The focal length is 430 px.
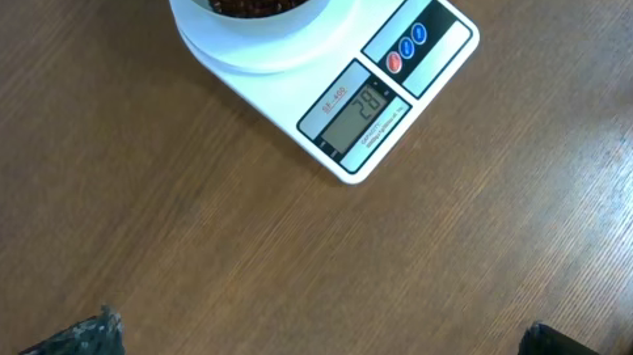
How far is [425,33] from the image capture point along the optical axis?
1.042 feet

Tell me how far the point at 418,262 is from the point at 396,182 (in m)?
0.061

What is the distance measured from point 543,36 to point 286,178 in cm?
22.8

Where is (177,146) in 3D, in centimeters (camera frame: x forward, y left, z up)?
(33.8, 10.9, 2.4)

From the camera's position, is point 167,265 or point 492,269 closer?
point 492,269

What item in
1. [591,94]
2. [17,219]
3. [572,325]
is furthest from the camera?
[17,219]

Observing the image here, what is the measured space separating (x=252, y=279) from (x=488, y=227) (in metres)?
0.177

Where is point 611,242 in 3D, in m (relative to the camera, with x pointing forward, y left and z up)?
(0.296, -0.212, -0.047)

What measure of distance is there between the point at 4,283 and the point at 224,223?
179 millimetres

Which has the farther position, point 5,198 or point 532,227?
point 5,198

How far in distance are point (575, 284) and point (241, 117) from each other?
27.6 centimetres

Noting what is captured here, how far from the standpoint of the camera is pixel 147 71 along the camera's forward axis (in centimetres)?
35.3

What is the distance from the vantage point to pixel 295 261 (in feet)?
1.028

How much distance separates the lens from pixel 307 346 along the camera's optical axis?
0.301 metres

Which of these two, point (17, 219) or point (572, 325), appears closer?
point (572, 325)

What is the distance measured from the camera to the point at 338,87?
1.026 feet

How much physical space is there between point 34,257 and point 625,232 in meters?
0.444

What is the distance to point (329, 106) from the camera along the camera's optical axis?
31.1cm

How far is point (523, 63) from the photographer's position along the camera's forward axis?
0.326 meters

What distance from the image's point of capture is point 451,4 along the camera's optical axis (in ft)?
1.113

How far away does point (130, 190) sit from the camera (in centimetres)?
33.5

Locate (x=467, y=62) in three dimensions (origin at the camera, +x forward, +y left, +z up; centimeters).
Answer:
(32.9, -11.7, 8.9)

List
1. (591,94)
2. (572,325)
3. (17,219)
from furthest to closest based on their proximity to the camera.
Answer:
(17,219) > (591,94) > (572,325)
